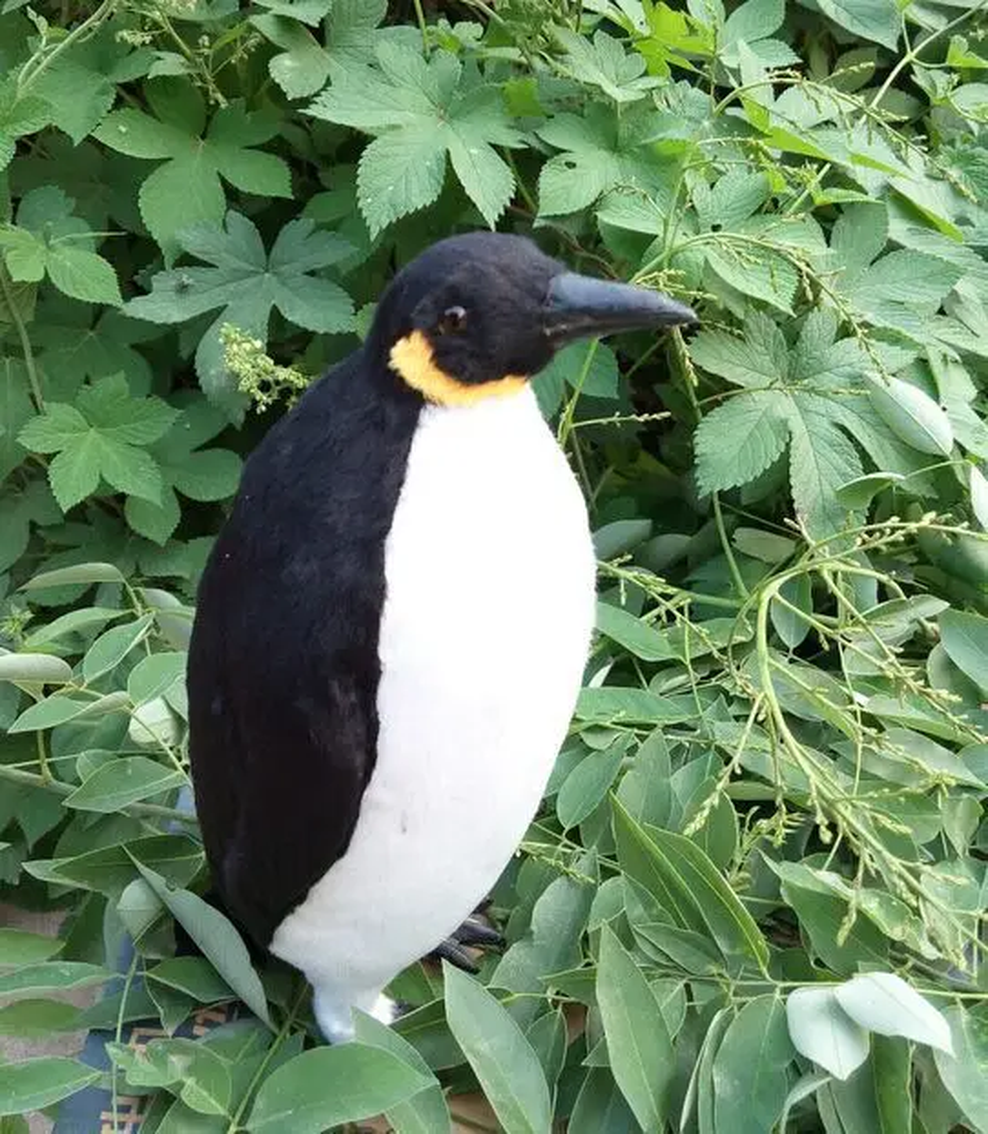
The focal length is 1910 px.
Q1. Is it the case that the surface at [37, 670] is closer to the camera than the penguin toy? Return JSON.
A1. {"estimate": false}

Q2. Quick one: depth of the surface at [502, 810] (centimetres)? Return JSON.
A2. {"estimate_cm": 87.3}

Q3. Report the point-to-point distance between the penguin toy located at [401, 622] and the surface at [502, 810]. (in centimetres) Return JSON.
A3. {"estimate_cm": 11.8}

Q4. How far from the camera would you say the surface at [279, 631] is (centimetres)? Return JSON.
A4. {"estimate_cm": 82.5}

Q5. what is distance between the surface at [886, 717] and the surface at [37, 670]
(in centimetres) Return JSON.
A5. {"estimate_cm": 47.1}

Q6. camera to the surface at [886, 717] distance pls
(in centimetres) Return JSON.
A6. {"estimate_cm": 106.8}

